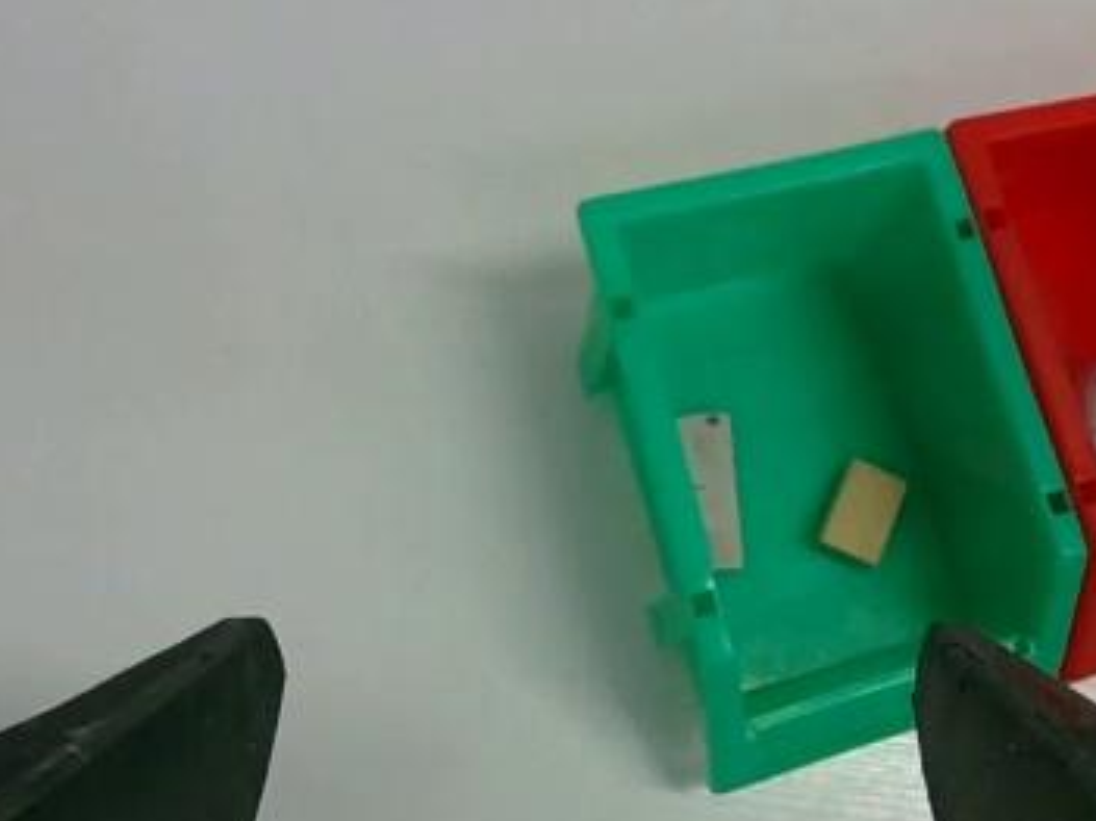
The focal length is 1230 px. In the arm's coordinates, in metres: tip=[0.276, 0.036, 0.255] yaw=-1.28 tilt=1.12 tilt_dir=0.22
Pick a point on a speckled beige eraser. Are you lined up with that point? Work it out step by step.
Speckled beige eraser: pixel (863, 516)
Spot straight below the gripper: (517, 738)
Gap right in the image ~ 0.114 m
Gap up in the image ~ 0.073 m
Image right, in the arm's axes = (cos(yaw), sin(yaw)) = (cos(-1.28), sin(-1.28)) = (0.287, -0.958)
Image up, in the arm's axes = (-sin(yaw), cos(yaw)) = (0.958, 0.287)
Move = gap right * image right + gap up * image up = 0.114 * (0.287, -0.958) + 0.073 * (0.958, 0.287) = (0.103, -0.088) m
Target = tip + move = (0.276, 0.036) + (0.103, -0.088) = (0.379, -0.052) m
Distance to move = sqrt(0.103**2 + (-0.088)**2) = 0.135 m
Lined up (within 0.02 m)? 0.135 >= 0.02, so no
